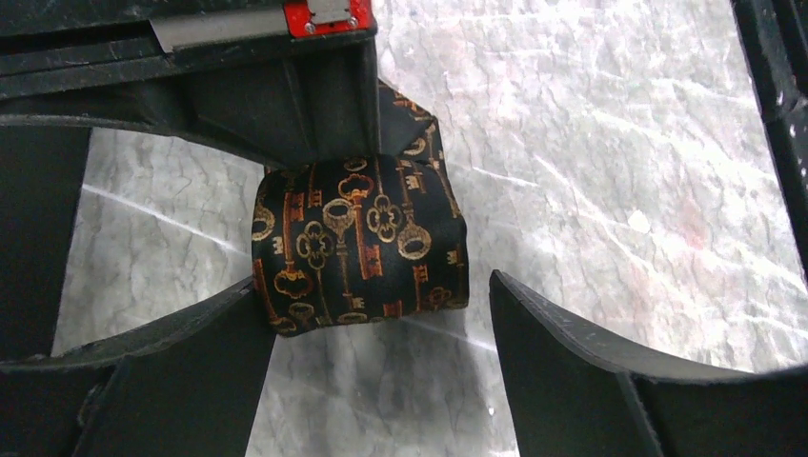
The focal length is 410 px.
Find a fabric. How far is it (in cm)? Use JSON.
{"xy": [360, 259], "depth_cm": 11.8}
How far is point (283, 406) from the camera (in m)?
0.163
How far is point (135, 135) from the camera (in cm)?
19.1
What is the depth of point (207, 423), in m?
0.092
